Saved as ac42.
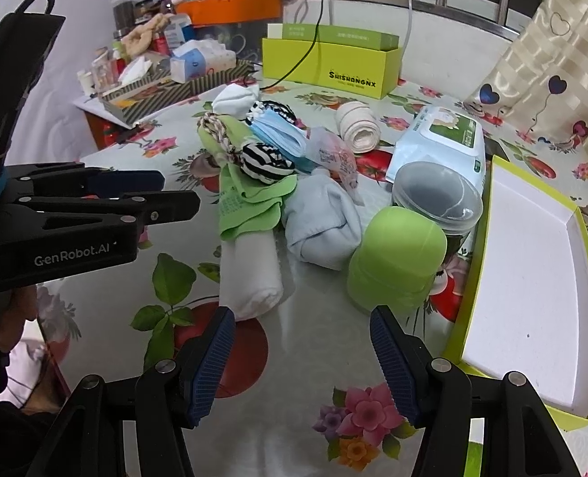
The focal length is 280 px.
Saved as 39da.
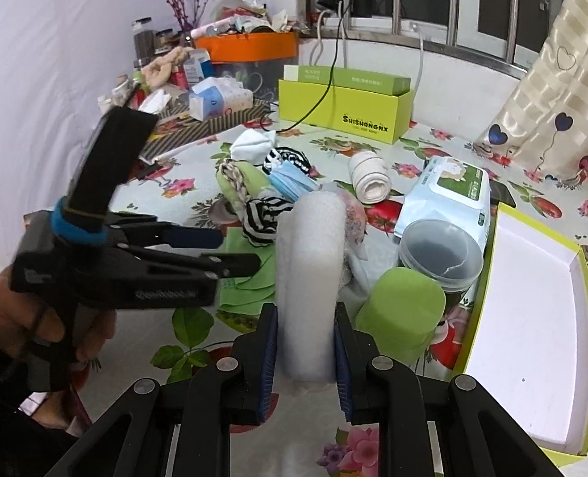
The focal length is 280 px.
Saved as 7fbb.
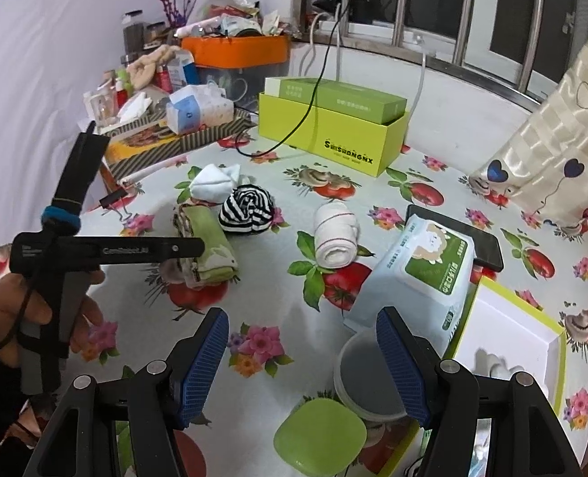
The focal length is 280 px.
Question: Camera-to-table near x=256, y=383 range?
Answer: Approx. 20.7 cm

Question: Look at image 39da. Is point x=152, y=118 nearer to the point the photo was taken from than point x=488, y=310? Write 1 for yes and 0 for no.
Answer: 1

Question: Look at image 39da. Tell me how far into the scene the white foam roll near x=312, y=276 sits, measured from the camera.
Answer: Approx. 11.2 cm

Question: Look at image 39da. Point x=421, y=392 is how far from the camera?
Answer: Approx. 6.7 cm

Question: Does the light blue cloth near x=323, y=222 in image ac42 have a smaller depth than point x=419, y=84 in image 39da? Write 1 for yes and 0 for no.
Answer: 1

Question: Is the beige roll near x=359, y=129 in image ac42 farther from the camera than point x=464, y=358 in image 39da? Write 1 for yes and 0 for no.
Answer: 1

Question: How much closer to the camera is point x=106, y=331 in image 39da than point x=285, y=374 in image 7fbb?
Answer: 6.9 cm

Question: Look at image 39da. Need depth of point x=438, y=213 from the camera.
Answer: Approx. 23.3 cm

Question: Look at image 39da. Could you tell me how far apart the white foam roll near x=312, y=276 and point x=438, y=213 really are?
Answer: Approx. 18.1 cm

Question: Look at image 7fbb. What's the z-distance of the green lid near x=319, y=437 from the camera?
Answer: Approx. 13.0 cm

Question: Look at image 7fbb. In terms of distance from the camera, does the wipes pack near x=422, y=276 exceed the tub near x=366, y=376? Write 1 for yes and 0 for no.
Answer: 1

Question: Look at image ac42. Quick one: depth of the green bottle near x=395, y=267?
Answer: Approx. 13.4 cm

